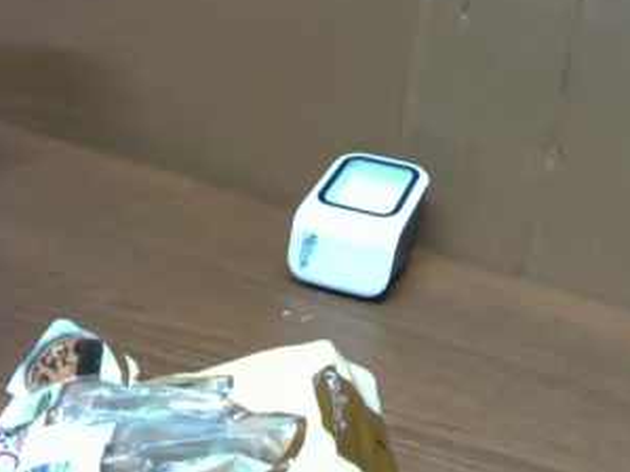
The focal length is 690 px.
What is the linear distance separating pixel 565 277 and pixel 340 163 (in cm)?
23.3

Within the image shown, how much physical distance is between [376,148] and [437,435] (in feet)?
1.158

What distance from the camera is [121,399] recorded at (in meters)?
0.370

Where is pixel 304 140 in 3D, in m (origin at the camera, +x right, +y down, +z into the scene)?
(-0.008, -0.100, 0.733)

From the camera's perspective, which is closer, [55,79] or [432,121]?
[432,121]

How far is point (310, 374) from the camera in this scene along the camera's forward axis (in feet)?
1.290

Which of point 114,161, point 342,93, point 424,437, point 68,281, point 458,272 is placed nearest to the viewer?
point 424,437

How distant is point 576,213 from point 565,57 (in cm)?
13.6

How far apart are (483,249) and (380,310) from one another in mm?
158

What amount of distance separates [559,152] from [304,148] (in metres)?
0.271

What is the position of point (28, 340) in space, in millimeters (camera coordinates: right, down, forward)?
(-187, 70, 478)

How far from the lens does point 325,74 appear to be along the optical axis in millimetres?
698

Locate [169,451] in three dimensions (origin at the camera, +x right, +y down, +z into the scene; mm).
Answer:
(-69, 105, 339)

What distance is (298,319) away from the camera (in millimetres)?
526

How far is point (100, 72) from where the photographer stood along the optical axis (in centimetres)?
87.1

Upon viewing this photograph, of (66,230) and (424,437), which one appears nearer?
(424,437)

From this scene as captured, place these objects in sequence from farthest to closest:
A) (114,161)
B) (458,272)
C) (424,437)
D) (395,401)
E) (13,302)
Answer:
(114,161) > (458,272) > (13,302) > (395,401) > (424,437)

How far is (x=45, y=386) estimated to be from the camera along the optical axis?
38.2 cm

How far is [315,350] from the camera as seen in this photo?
423mm

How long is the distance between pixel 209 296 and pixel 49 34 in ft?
1.680

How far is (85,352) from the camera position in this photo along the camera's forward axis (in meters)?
0.398

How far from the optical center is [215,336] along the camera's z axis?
19.63 inches

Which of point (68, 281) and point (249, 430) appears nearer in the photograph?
point (249, 430)
